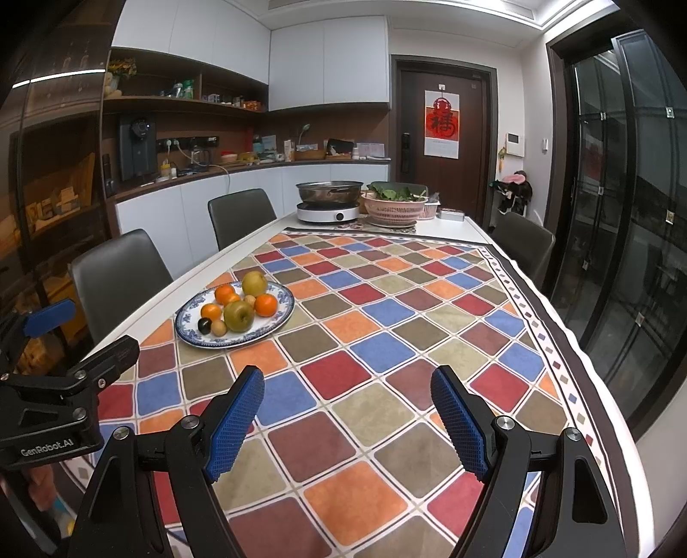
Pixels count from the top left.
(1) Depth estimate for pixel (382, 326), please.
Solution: Estimated at 40.9 centimeters.
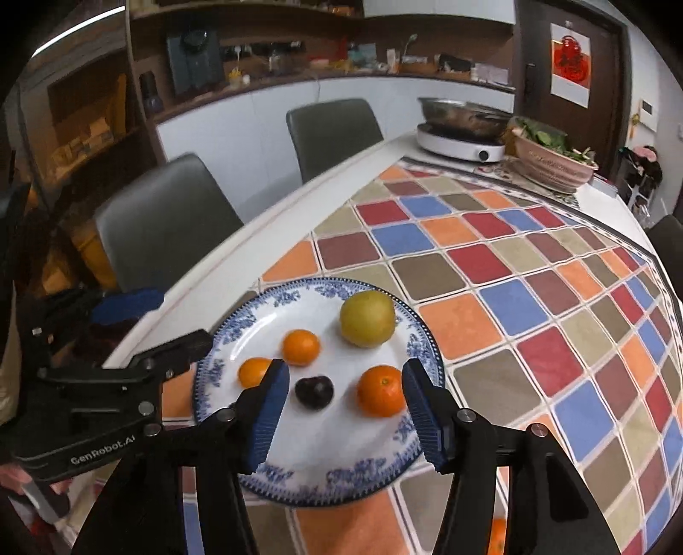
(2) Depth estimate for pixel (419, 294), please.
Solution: Estimated at 27.0 centimeters.
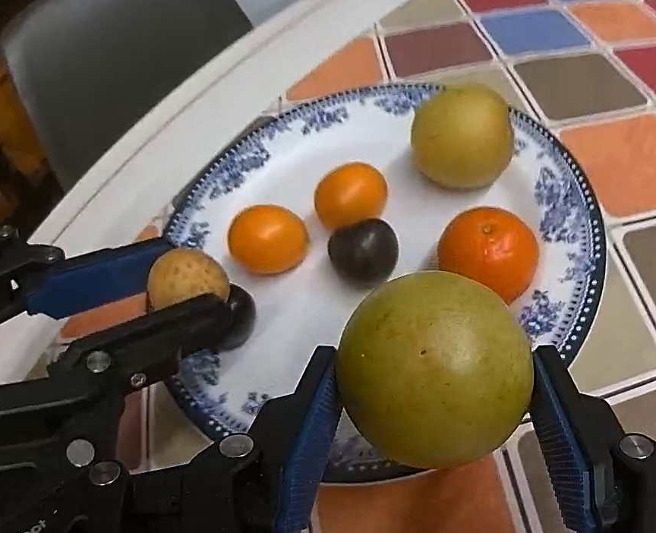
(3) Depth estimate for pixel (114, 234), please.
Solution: Estimated at 28.6 centimeters.
